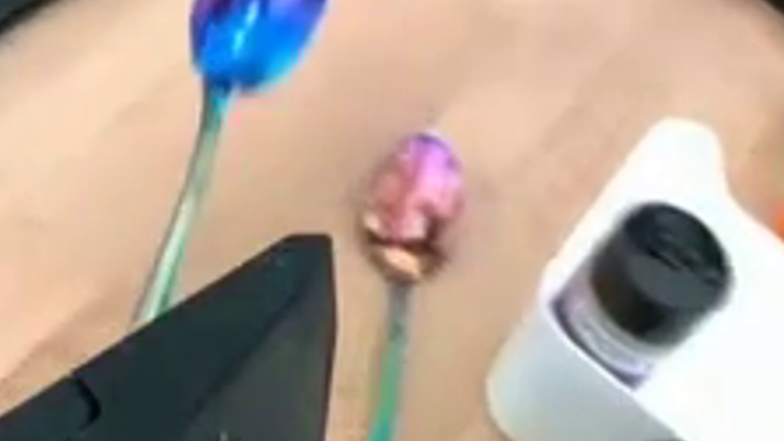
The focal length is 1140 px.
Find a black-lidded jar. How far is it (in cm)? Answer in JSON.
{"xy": [649, 285], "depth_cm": 37.7}
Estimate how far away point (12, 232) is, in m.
0.427
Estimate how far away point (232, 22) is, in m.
0.359
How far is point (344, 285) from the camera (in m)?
0.466
